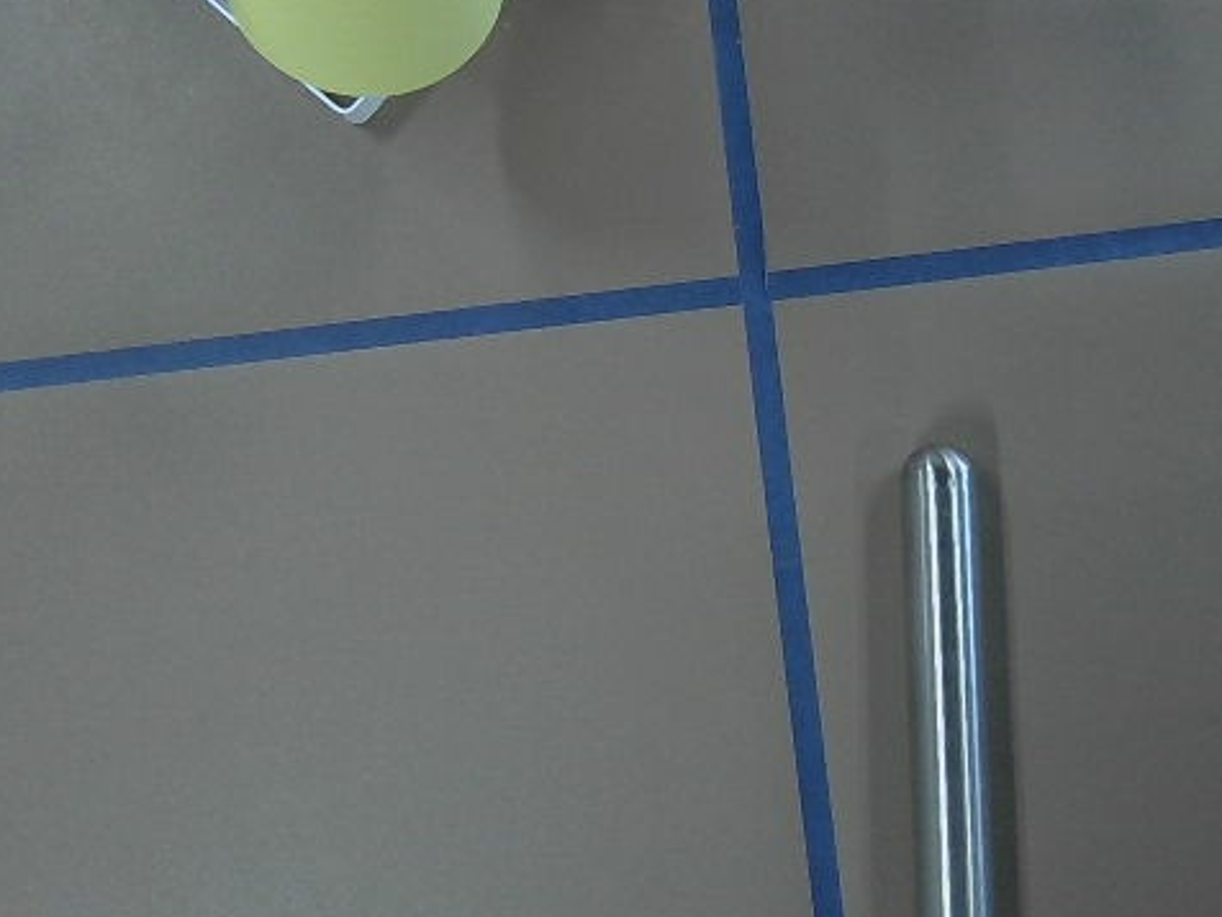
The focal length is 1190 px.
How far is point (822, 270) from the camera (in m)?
0.403
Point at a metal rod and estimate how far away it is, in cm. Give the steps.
Pixel: (938, 484)
Opposite edges: (914, 728), (983, 726)
Size in the image = √((983 − 914)² + (728 − 726)²) = 69 px
Real size ≈ 2.2 cm
Depth = focal length × real size / size in the image = 1190 × 2.2 / 69 = 37.9 cm
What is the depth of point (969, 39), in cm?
40.3
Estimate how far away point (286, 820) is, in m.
0.405
